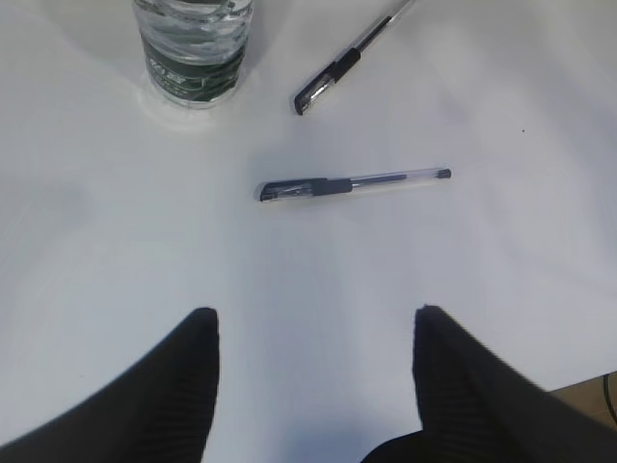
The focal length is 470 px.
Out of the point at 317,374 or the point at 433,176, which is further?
the point at 433,176

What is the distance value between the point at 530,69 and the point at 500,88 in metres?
0.036

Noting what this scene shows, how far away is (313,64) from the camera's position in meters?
0.360

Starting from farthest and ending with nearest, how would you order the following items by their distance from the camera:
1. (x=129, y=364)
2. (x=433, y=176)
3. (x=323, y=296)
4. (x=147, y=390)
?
(x=433, y=176) > (x=323, y=296) > (x=129, y=364) > (x=147, y=390)

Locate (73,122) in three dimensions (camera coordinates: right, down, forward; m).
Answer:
(-0.154, -0.061, 0.313)

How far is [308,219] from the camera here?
1.129 ft

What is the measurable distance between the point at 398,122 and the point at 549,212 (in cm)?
14.9

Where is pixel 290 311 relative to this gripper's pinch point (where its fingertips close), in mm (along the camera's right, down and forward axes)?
(-15, 35, 212)

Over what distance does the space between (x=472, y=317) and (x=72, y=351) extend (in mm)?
282

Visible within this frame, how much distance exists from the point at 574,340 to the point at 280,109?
0.298 m

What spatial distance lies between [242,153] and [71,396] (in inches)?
7.43

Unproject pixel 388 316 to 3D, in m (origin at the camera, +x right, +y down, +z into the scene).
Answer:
(0.059, 0.075, 0.350)

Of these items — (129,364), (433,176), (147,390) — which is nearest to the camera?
(147,390)

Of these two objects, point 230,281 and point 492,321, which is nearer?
point 230,281

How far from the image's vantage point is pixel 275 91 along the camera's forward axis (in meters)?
0.350

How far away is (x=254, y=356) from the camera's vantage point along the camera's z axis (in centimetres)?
32.3

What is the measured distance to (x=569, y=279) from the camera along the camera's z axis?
1.288 ft

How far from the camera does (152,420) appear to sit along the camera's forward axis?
0.242ft

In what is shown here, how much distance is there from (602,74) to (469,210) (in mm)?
187

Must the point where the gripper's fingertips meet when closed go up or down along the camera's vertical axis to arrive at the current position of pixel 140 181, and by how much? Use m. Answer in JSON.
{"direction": "up", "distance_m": 0.054}

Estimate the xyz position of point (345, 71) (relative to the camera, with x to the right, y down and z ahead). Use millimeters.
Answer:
(28, -109, 360)

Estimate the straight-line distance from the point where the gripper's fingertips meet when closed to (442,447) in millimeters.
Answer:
37

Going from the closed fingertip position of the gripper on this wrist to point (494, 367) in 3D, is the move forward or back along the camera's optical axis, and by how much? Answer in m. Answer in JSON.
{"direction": "back", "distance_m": 0.032}

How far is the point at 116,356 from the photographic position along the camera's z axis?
302 millimetres

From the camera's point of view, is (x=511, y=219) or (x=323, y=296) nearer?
(x=323, y=296)

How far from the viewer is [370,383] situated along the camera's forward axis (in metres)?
0.341

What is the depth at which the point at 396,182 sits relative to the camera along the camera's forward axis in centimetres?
36.5
